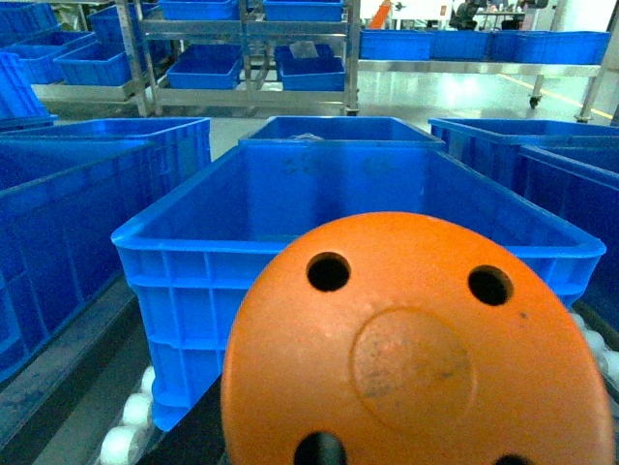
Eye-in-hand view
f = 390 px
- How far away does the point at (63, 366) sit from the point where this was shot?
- Somewhere near 14 inches.
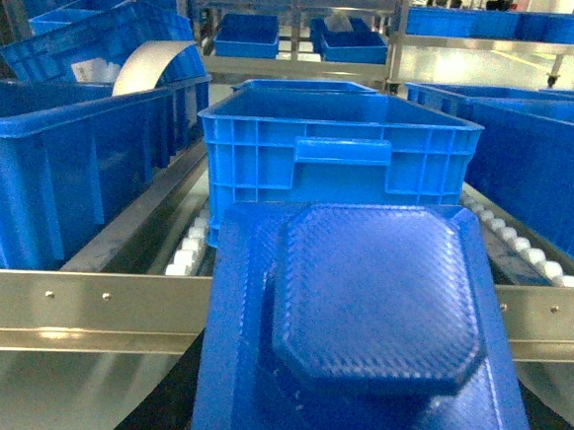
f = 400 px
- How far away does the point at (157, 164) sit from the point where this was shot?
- Somewhere near 30 inches.
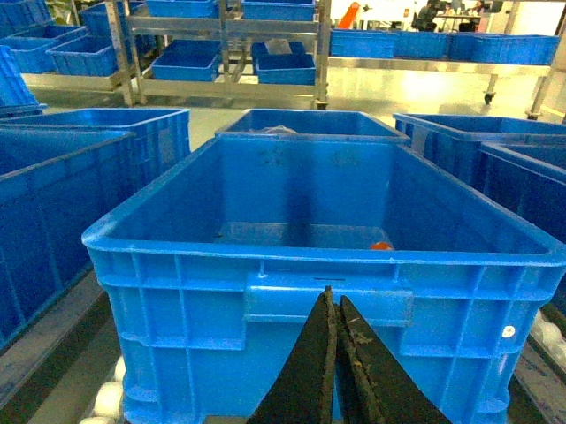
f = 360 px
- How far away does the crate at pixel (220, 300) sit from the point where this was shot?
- Somewhere near 9 inches.
